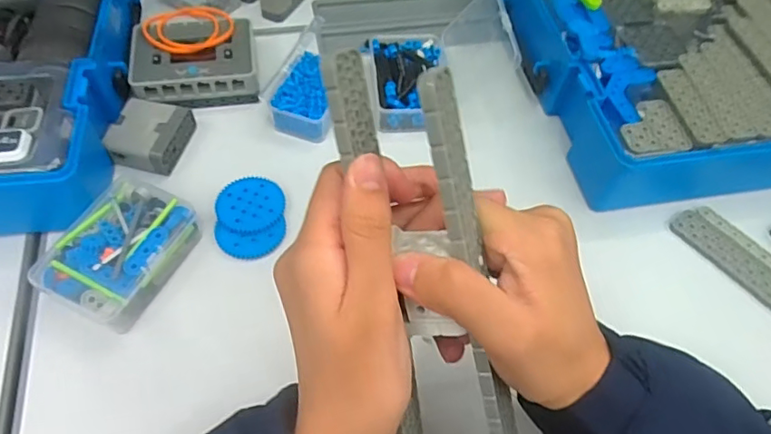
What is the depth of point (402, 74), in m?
0.463
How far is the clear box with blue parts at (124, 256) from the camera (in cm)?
36.8
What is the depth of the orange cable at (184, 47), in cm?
46.7
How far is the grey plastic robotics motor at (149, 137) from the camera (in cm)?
42.4
